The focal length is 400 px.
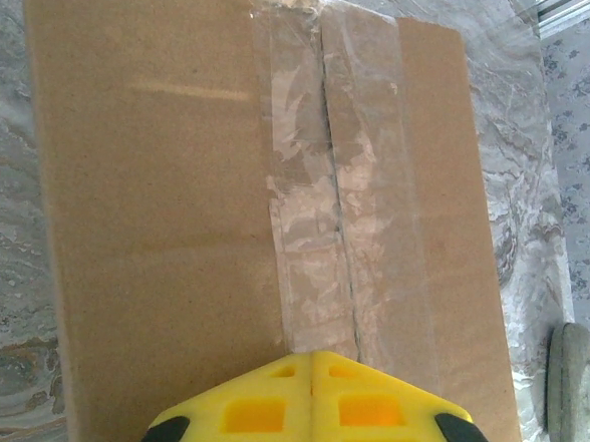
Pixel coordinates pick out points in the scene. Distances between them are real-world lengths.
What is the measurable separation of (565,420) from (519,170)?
29.8 cm

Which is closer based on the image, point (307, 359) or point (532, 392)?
point (307, 359)

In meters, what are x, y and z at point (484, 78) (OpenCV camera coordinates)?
(0.227, -0.171, 0.467)

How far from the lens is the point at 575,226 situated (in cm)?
59.4

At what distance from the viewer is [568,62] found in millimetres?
604

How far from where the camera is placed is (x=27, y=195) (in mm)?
206

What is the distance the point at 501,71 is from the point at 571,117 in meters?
0.205

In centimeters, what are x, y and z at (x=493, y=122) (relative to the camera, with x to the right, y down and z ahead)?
(23.7, -11.8, 46.5)

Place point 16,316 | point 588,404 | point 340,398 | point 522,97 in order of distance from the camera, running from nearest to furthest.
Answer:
1. point 340,398
2. point 16,316
3. point 588,404
4. point 522,97

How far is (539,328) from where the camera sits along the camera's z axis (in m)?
0.470

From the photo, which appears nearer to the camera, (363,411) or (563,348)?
(363,411)

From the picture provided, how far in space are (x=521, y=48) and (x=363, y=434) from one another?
0.616 metres

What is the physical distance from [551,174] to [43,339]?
59.9 centimetres

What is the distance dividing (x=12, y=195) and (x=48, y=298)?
5.6 centimetres

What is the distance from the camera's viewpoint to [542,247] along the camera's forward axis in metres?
0.497

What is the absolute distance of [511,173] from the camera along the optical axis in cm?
47.5

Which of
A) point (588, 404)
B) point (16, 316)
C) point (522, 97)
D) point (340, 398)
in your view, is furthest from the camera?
point (522, 97)

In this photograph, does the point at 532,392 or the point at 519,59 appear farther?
the point at 519,59

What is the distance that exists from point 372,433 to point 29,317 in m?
0.205

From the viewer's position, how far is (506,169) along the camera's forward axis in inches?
18.44

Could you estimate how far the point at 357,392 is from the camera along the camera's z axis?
69 millimetres

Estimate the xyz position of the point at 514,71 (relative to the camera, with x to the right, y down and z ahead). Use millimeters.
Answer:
(288, -196, 508)

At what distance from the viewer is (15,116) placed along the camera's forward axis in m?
0.207
